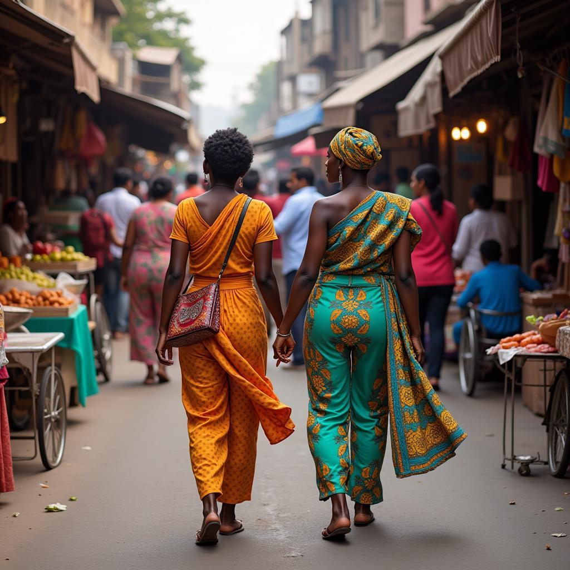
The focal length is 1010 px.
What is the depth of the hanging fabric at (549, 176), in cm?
882.0
